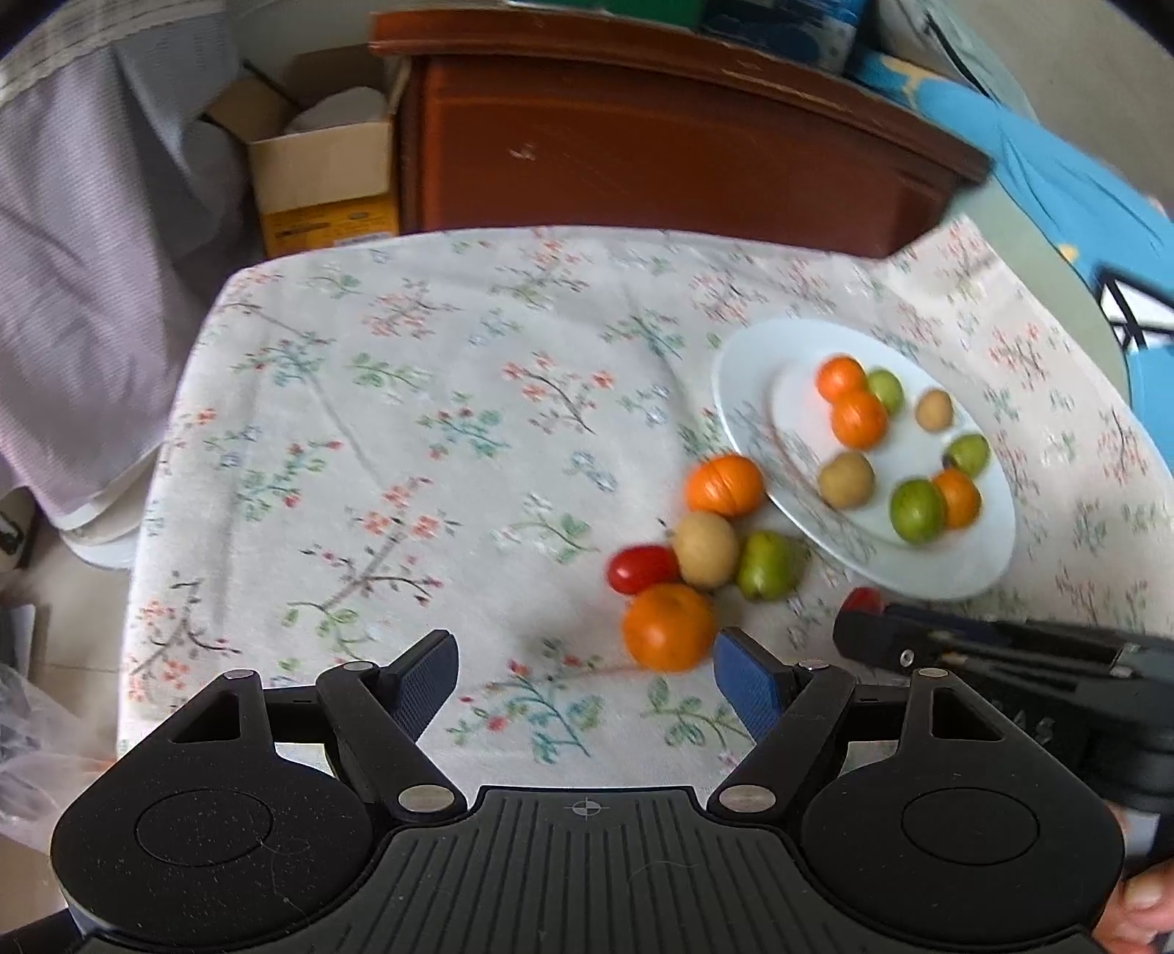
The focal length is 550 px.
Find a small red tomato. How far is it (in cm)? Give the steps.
Position in the image: (643, 567)
Opposite edges: (606, 578), (676, 559)
Apparent size = sqrt((676 - 606)^2 + (578 - 559)^2) = 73 px
True size ≈ 2.8 cm
Depth = focal length * true size / apparent size = 550 * 2.8 / 73 = 21.1 cm
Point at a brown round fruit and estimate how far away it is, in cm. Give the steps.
Position in the image: (705, 549)
Opposite edges: (672, 541), (738, 560)
Apparent size = sqrt((738 - 672)^2 + (560 - 541)^2) = 69 px
True size ≈ 2.7 cm
Depth = focal length * true size / apparent size = 550 * 2.7 / 69 = 21.5 cm
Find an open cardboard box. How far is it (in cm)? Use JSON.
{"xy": [323, 176], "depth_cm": 36.6}
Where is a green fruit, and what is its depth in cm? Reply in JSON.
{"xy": [769, 563], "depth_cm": 20.8}
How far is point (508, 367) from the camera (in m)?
0.278
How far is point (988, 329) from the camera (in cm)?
36.0
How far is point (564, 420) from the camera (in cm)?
26.1
